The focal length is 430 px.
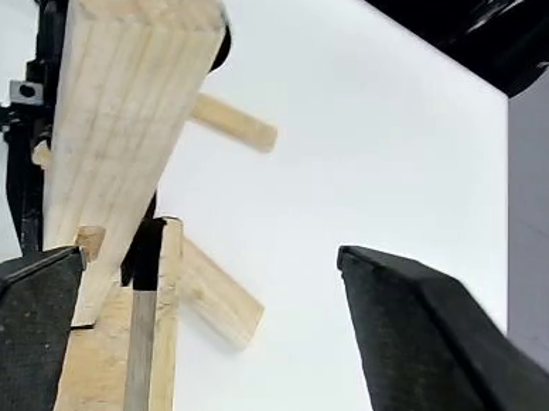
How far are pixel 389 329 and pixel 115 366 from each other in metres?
0.23

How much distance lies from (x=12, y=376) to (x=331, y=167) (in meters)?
0.40

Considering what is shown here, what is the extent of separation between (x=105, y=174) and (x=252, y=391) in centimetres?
24.3

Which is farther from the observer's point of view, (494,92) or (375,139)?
(494,92)

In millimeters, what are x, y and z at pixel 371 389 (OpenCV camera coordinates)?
(19, 37, 88)

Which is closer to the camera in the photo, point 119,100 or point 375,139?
point 119,100

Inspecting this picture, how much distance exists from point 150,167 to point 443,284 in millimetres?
93

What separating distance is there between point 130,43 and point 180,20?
0.01 metres

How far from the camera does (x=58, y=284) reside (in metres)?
0.08

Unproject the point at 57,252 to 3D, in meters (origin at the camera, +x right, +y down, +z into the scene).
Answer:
(-0.048, 0.010, 0.089)

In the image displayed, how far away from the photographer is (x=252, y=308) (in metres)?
0.32

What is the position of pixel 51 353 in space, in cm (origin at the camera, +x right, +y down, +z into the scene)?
(-4.5, 3.0, 8.0)

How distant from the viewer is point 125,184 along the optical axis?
138mm

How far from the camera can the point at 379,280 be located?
83 millimetres

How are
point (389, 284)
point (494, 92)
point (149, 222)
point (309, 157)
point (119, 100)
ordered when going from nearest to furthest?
point (389, 284)
point (119, 100)
point (149, 222)
point (309, 157)
point (494, 92)

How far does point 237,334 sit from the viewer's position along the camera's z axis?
320 mm

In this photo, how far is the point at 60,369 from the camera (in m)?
0.09

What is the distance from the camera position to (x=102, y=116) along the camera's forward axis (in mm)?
112

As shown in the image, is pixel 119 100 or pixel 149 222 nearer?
pixel 119 100

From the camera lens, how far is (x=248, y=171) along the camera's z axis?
0.40 m

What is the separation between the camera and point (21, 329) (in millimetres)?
67

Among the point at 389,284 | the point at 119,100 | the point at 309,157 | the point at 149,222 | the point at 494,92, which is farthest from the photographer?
the point at 494,92
